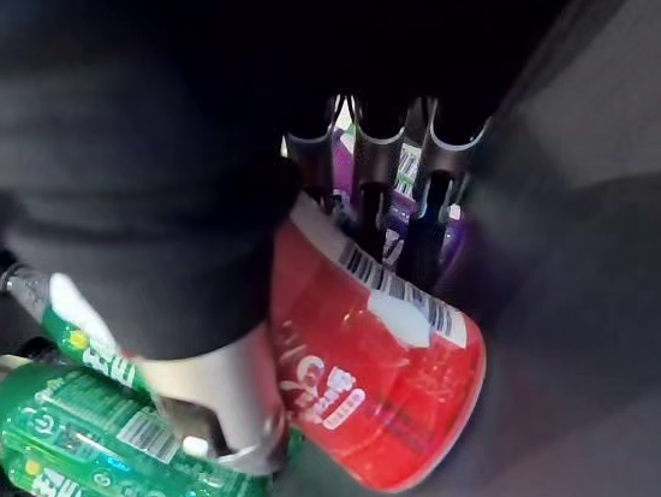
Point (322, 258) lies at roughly 9.2 cm from the camera.
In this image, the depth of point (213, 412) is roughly 7.2 cm.
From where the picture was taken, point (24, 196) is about 4.7 cm away.
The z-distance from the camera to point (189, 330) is 6.1 cm.
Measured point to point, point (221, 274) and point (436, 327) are 6.2 cm apart.
